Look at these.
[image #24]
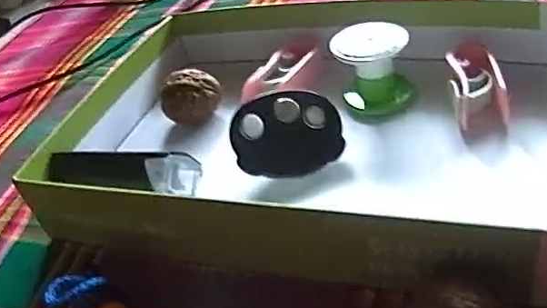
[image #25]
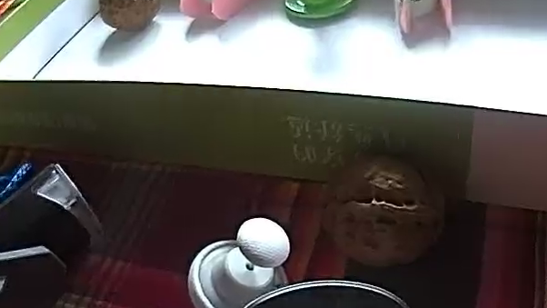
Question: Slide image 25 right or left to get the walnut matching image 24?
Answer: Left.

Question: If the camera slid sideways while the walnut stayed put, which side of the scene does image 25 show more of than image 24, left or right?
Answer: Left.

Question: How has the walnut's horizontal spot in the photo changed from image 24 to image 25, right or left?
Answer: Right.

